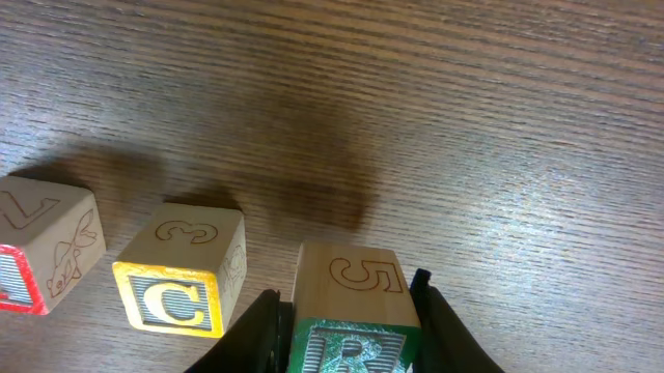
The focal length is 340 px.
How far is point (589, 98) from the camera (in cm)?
9.4
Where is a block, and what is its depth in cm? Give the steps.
Location: (52, 234)
Endpoints: (52, 183), (52, 309)
Span in the image = 309 - 183 = 126 px
Real span ≈ 4.0 cm
Depth = focal length × real span / span in the image = 340 × 4.0 / 126 = 10.8 cm
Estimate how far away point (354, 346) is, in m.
0.077
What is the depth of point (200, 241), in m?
0.102
